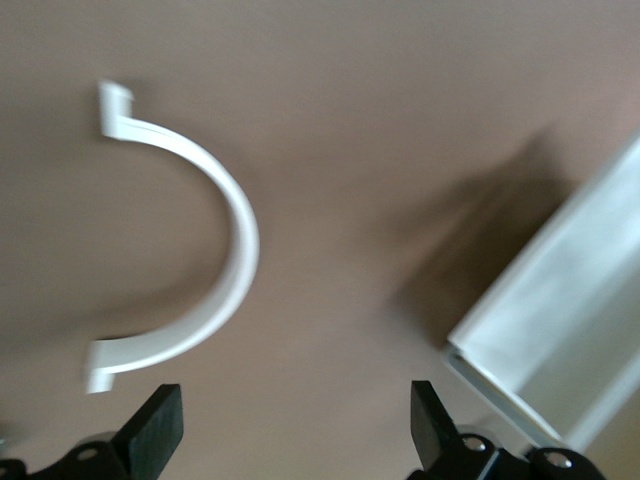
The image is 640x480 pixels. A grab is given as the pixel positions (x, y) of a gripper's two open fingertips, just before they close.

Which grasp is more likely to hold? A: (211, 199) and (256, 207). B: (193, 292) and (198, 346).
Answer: B

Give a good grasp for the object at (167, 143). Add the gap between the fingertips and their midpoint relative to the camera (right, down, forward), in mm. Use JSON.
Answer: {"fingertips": [[196, 293], [206, 340]], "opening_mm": 44, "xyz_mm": [-90, 55, 286]}

